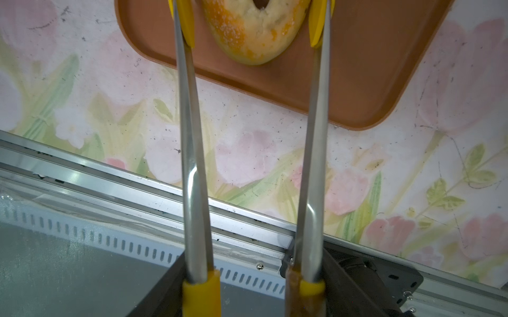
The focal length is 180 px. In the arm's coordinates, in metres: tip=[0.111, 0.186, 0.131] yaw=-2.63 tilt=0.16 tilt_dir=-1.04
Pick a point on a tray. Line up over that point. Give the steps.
Tray: pixel (383, 32)
Where the gripper would land: (253, 167)
Error right in the picture ≈ 0.117 m
Error up in the picture ≈ 0.129 m
Picture right, in the arm's axes = (cos(yaw), sin(yaw)) = (cos(-2.63), sin(-2.63)) = (-0.872, -0.490)
Picture up, in the arm's axes = (-sin(yaw), cos(yaw)) = (0.490, -0.872)
Move = error right × picture right + error up × picture up = 0.117 × (-0.872, -0.490) + 0.129 × (0.490, -0.872) = (-0.039, -0.170) m
New position = tip + move = (0.111, 0.186) + (-0.039, -0.170) = (0.072, 0.016) m
Distance to move = √((-0.039)² + (-0.170)²) = 0.174 m
Lined up before moving (within 0.02 m)? 0.174 ≥ 0.02, so no
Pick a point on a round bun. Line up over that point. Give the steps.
Round bun: pixel (254, 33)
Where the gripper would land: (253, 167)
Error right in the picture ≈ 0.000 m
Error up in the picture ≈ 0.117 m
Picture right, in the arm's axes = (cos(yaw), sin(yaw)) = (cos(-2.63), sin(-2.63)) = (-0.872, -0.490)
Picture up, in the arm's axes = (-sin(yaw), cos(yaw)) = (0.490, -0.872)
Move = error right × picture right + error up × picture up = 0.000 × (-0.872, -0.490) + 0.117 × (0.490, -0.872) = (0.057, -0.102) m
New position = tip + move = (0.111, 0.186) + (0.057, -0.102) = (0.168, 0.084) m
Distance to move = √(0.057² + (-0.102)²) = 0.117 m
Lined up before moving (within 0.02 m)? 0.117 ≥ 0.02, so no
